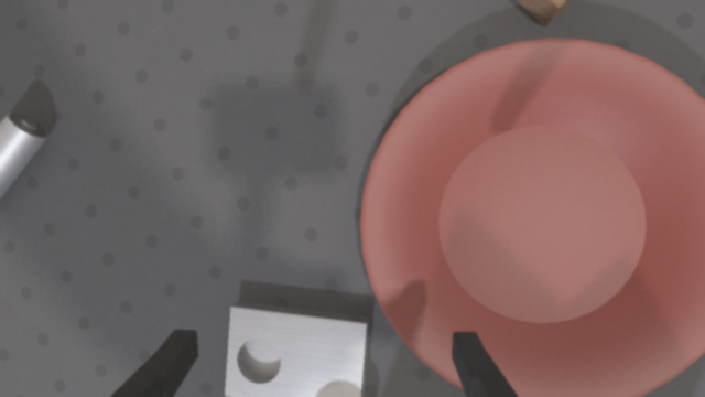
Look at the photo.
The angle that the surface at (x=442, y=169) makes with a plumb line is 64°.
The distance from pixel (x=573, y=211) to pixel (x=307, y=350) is 14.0 centimetres.
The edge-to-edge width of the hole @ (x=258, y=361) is 2.3 centimetres.
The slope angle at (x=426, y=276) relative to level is 26°.
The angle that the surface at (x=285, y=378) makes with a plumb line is 90°.
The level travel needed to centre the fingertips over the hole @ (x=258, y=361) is 6.0 centimetres.
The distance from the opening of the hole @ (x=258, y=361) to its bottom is 0.8 centimetres.
